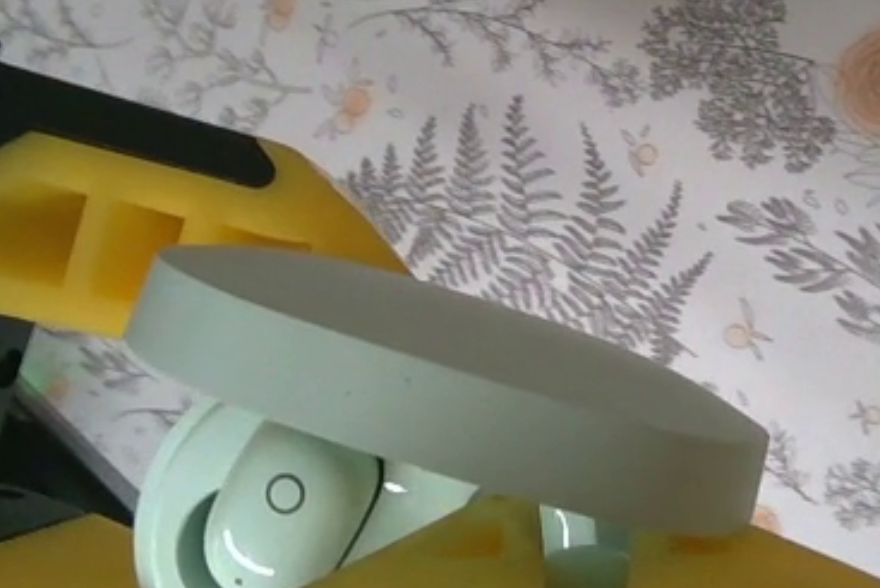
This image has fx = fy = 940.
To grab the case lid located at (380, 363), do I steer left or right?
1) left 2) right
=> 1
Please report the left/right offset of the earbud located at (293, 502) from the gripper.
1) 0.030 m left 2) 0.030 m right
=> 1
